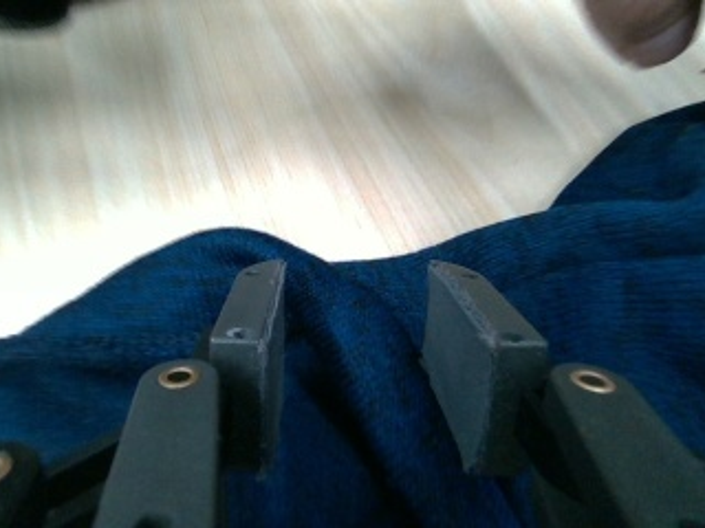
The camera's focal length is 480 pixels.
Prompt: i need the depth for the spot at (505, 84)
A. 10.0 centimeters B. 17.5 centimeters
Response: B

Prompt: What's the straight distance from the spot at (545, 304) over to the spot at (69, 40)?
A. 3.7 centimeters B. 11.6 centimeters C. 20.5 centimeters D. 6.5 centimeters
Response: C

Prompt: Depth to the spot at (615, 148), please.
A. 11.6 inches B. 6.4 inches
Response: B

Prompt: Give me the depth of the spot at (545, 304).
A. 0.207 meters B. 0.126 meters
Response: B

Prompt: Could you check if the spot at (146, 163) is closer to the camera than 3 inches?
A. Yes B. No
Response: B

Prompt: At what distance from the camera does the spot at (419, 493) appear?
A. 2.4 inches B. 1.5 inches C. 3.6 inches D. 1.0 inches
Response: C

